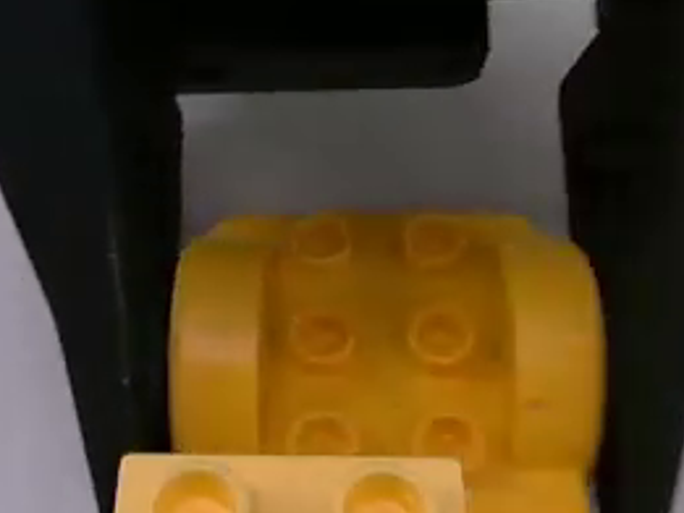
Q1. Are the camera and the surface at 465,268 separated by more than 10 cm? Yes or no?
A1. Yes.

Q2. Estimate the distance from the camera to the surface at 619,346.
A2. ~12.8 cm.

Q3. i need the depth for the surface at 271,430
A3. ~13.2 cm.

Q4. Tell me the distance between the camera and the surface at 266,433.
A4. ~13.1 cm.

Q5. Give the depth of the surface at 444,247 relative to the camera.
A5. ~13.9 cm.

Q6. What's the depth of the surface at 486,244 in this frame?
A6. ~13.9 cm.

